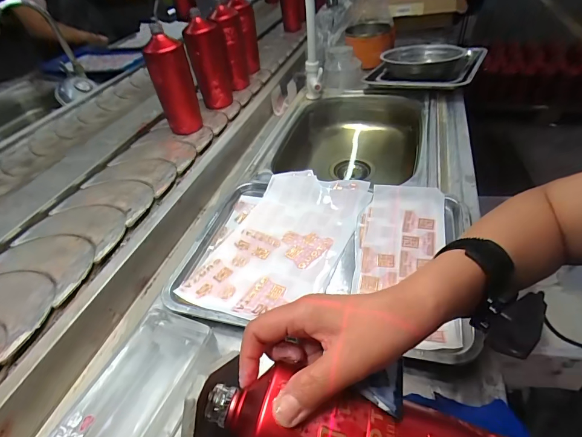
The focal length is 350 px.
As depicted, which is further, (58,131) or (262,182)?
(58,131)

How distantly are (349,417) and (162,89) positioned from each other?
2.405 ft

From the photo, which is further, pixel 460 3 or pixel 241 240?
pixel 460 3

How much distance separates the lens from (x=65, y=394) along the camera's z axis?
422 millimetres

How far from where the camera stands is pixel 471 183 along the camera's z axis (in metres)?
0.587

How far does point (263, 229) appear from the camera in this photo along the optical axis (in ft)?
1.802

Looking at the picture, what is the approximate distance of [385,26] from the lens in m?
1.202

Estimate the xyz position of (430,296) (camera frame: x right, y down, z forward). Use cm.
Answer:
(10.1, 5.7, 25.2)

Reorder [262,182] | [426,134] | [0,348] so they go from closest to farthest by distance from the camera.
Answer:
[0,348] < [262,182] < [426,134]

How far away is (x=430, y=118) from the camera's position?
78.3 centimetres

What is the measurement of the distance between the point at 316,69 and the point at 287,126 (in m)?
0.179

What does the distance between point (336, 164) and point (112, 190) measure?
471 millimetres

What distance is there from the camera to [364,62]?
1046 millimetres

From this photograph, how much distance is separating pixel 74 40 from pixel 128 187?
144.5 centimetres

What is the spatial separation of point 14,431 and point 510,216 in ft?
1.857

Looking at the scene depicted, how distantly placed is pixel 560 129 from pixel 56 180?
2.521 m

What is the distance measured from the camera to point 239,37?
88.1 cm

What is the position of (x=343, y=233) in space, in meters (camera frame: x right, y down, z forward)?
(0.080, 0.023, 0.531)

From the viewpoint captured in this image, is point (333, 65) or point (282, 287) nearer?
point (282, 287)

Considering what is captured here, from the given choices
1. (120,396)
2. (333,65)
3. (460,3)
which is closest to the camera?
(120,396)

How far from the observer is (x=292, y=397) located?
0.208m

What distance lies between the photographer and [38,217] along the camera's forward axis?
603 mm

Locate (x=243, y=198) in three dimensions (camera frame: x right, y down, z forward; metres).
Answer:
(-0.083, -0.036, 0.615)
